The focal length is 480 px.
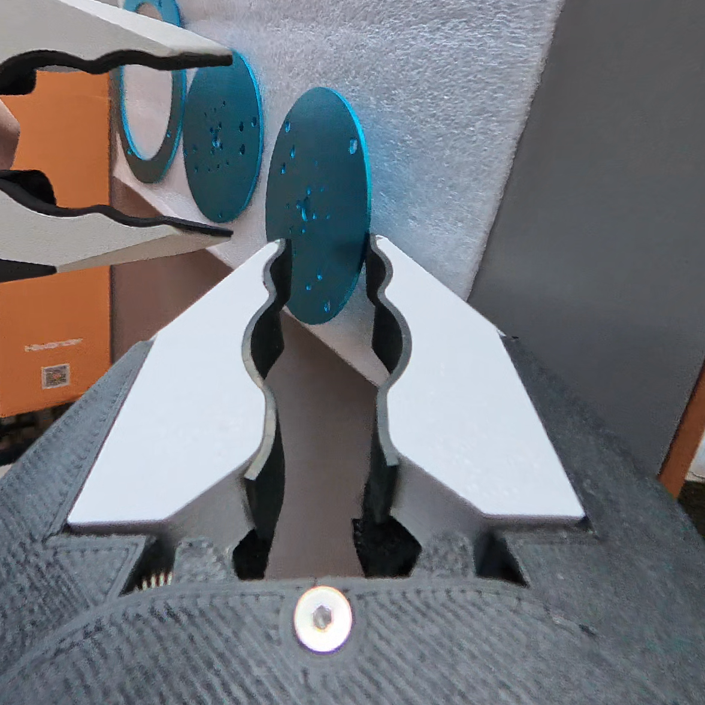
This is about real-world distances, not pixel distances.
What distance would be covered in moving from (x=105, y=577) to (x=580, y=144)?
11.8 centimetres

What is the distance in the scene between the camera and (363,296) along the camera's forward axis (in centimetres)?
16.2

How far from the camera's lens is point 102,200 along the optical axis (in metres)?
0.37

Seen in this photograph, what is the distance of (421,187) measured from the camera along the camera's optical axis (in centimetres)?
13.6

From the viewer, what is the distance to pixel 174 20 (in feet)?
0.74

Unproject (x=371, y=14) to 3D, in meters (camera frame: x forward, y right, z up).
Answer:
(0.136, 0.006, 0.106)

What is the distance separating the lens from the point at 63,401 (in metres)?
0.41

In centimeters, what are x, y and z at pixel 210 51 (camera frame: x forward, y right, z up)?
(15.8, -5.2, 11.0)

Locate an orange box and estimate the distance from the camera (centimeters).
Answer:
[54,318], 37.9 centimeters

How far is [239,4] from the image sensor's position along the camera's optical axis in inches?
7.30

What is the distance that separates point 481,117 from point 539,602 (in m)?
0.11

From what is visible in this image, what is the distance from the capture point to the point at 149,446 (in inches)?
2.94

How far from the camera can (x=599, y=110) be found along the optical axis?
0.329 feet

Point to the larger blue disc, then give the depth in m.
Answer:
(317, 200), 0.156 m
